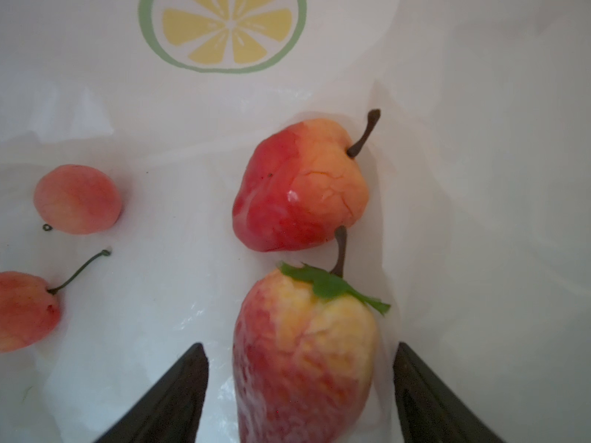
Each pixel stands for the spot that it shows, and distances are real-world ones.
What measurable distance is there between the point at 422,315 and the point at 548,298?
0.173 feet

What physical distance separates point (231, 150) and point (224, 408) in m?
0.13

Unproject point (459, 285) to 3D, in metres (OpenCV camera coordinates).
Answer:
(0.077, 0.028, 0.116)

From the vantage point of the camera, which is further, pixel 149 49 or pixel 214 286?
pixel 149 49

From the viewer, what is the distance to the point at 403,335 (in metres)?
0.12

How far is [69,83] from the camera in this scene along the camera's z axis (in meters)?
0.21

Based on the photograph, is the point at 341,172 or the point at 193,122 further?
the point at 193,122

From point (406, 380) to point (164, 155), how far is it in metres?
0.18

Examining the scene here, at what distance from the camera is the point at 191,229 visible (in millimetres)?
151

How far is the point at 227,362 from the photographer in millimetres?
130

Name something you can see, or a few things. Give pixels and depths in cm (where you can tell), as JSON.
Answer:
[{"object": "plastic bag", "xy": [492, 172], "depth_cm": 12.5}, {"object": "leaf-capped fruit", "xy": [304, 364]}]

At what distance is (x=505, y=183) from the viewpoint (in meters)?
0.12

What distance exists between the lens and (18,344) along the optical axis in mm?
141

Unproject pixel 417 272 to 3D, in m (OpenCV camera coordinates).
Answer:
(0.059, 0.023, 0.121)

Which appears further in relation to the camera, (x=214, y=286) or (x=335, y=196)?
(x=214, y=286)

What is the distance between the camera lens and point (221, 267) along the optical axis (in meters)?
0.14

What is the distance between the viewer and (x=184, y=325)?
0.456 feet

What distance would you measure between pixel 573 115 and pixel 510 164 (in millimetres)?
41
